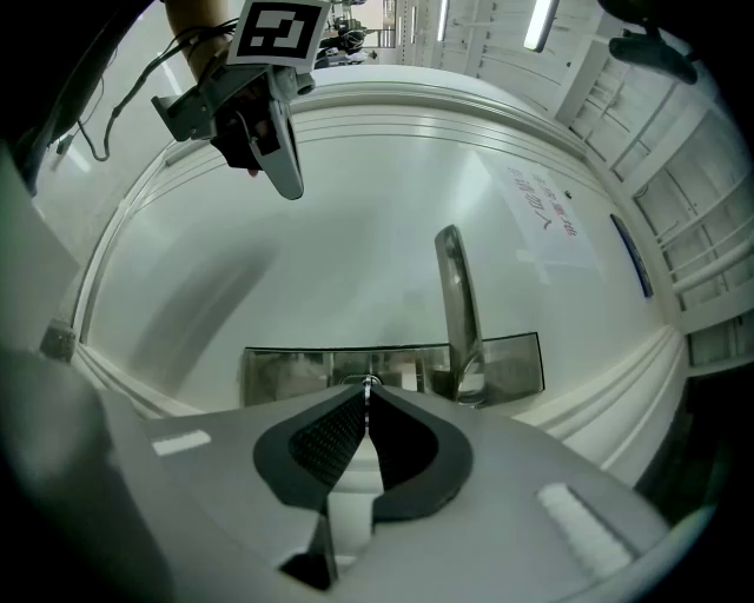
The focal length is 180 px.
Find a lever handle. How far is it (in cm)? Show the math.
Position in the image: (454, 295)
Opposite edges: (446, 317), (478, 313)
Size in pixels = √((478 - 446)² + (317 - 313)²) = 32 px
Real size ≈ 2.1 cm
Depth = focal length · real size / size in pixels = 180 · 2.1 / 32 = 11.8 cm
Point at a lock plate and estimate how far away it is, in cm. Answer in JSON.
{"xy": [283, 375], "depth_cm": 15.6}
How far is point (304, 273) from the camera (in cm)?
19.6
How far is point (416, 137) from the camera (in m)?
0.308
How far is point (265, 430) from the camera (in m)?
0.048
